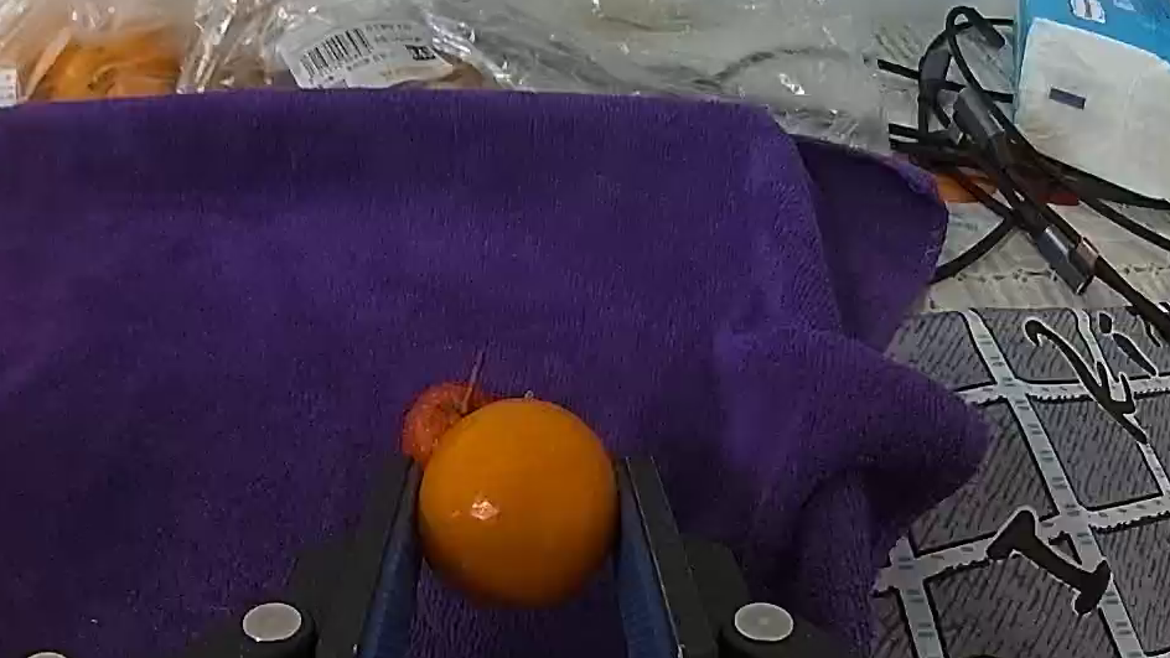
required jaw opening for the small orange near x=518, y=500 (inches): 1.1
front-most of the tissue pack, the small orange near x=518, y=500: small orange
